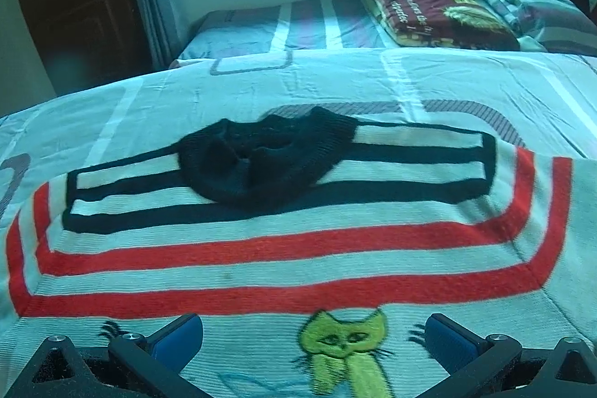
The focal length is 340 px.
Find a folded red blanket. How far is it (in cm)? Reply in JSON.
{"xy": [437, 14], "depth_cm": 96.9}
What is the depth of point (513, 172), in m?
0.24
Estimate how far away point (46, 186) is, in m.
0.25
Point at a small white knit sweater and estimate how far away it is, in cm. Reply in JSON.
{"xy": [297, 280], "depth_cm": 20.5}
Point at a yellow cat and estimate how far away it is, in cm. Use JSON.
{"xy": [347, 357], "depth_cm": 17.4}
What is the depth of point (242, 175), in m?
0.26
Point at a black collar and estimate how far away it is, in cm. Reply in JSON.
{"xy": [265, 162], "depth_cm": 25.7}
